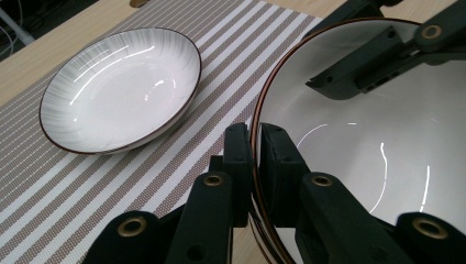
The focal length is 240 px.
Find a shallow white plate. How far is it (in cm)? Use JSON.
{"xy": [120, 91], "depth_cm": 28.6}
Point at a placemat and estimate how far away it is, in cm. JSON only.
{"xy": [67, 190], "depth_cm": 23.2}
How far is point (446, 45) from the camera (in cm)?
8.6
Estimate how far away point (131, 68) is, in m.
0.305
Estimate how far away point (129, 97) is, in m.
0.279
